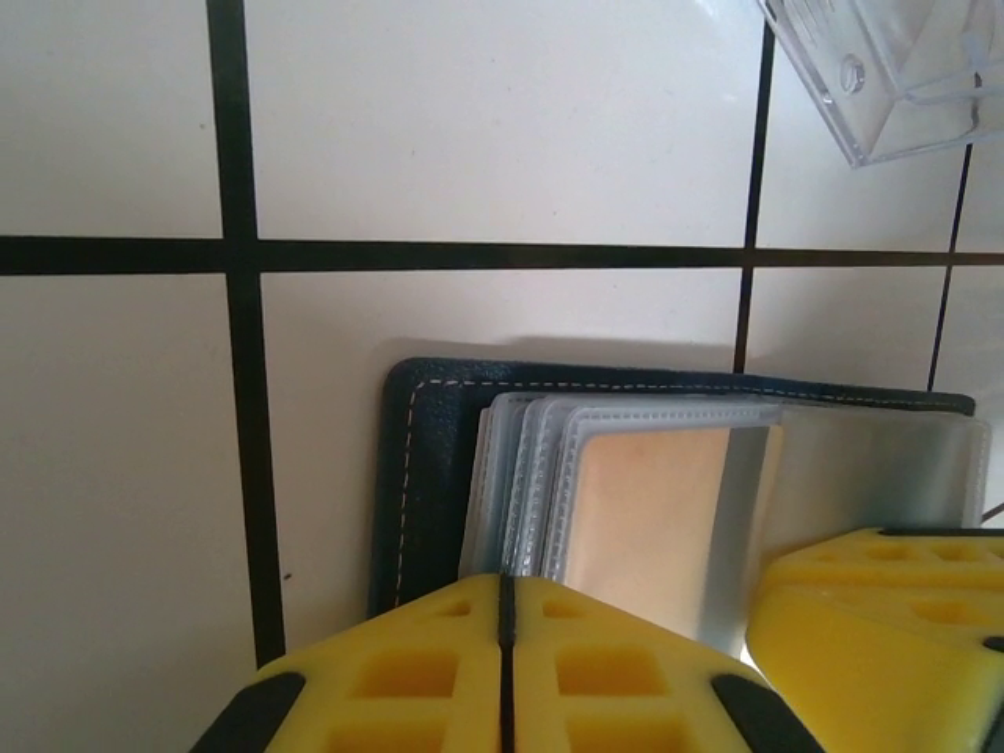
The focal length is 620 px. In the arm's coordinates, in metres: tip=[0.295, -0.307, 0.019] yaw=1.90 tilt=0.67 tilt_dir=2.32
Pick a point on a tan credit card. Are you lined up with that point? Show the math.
Tan credit card: pixel (651, 518)
Where the gripper would land if lowered vertically: (469, 577)
Error right in the image ≈ 0.029 m
Error up in the image ≈ 0.008 m
Image right, in the arm's axes = (cos(yaw), sin(yaw)) = (cos(1.90), sin(1.90)) = (-0.323, 0.946)
Image up, in the arm's axes = (-sin(yaw), cos(yaw)) = (-0.946, -0.323)
Move = error right * image right + error up * image up = 0.029 * (-0.323, 0.946) + 0.008 * (-0.946, -0.323) = (-0.017, 0.025) m
Goal = tip + move = (0.295, -0.307) + (-0.017, 0.025) = (0.278, -0.282) m
Length of the move = sqrt((-0.017)^2 + 0.025^2) = 0.030 m
Lined up (within 0.02 m)? 0.030 >= 0.02, so no
